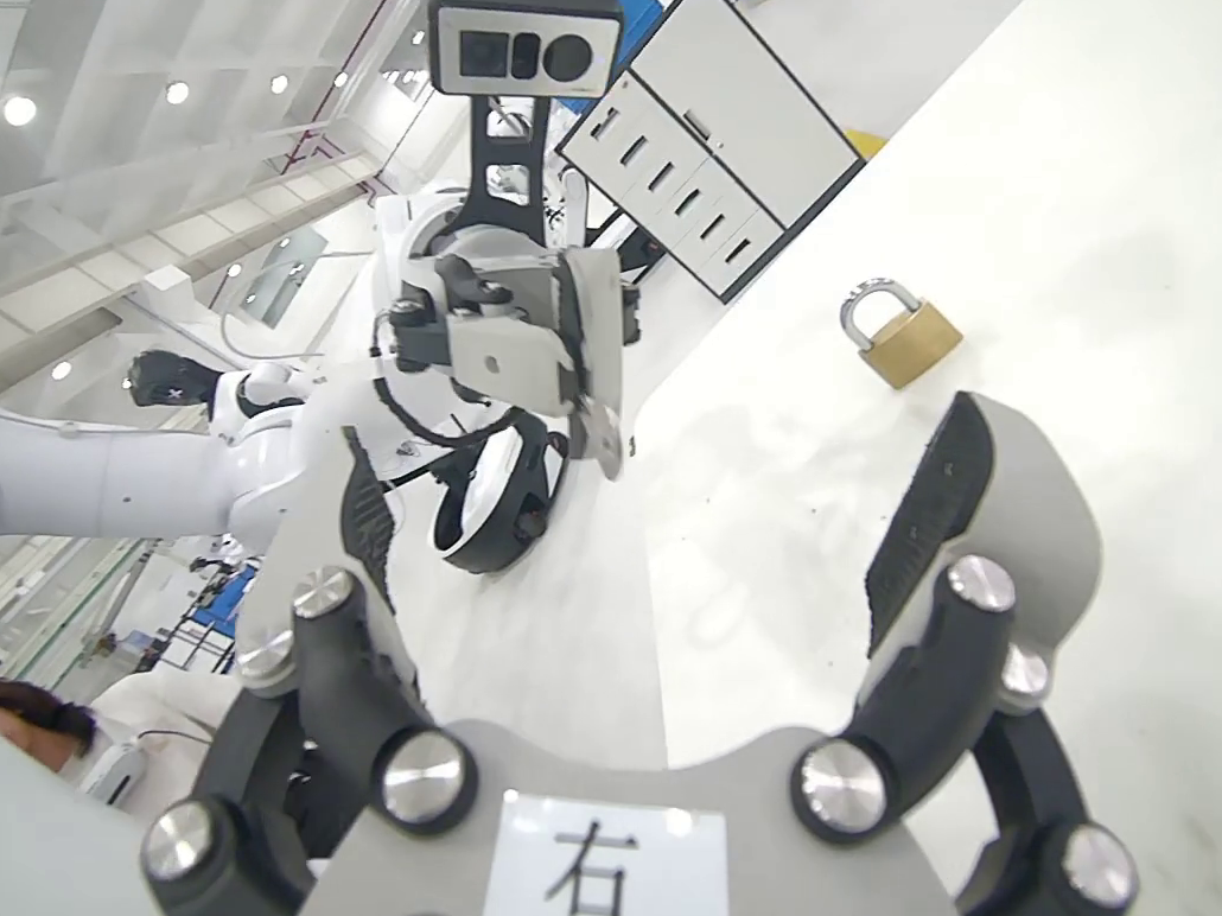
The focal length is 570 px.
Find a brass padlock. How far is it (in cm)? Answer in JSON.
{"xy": [905, 343], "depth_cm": 29.5}
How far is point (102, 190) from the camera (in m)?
3.991
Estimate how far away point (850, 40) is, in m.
3.079
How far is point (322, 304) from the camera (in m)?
5.784
